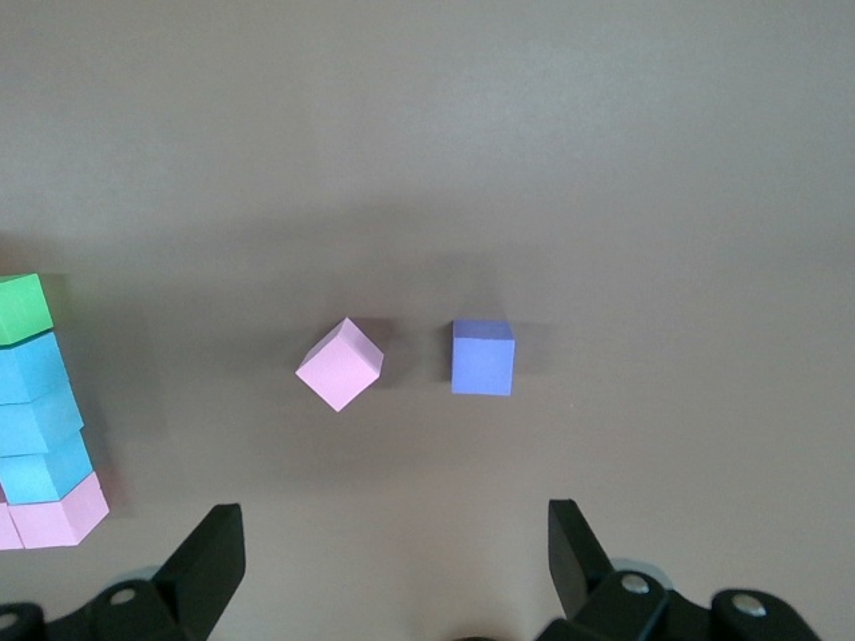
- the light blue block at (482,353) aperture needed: 2.3 inches.
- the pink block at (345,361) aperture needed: 3.0 inches.
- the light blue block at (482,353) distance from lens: 20.0 inches.
